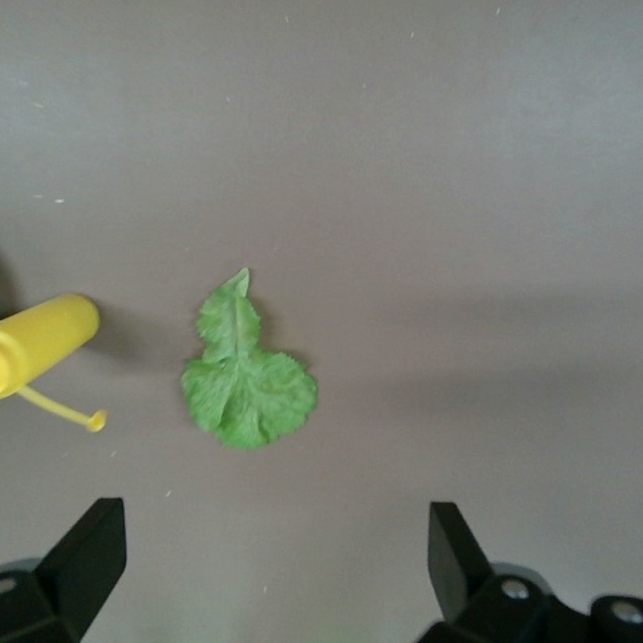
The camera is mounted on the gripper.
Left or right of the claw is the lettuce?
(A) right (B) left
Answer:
(B)
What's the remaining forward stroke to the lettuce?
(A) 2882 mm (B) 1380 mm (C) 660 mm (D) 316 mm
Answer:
(D)
